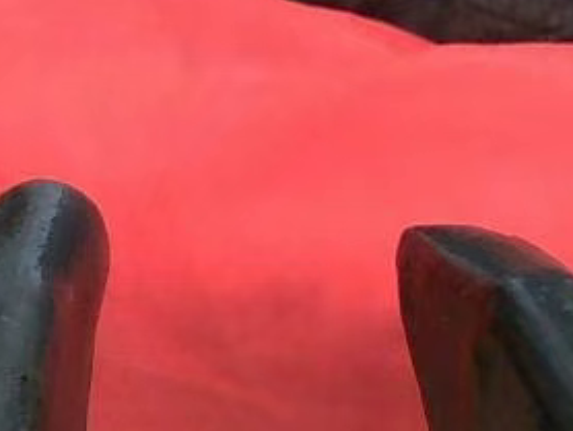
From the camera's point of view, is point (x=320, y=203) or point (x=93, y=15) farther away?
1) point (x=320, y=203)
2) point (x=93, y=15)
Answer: 2
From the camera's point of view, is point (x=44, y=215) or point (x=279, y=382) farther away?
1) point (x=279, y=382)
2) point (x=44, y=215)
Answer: 1
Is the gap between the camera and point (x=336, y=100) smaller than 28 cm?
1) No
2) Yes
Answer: 2
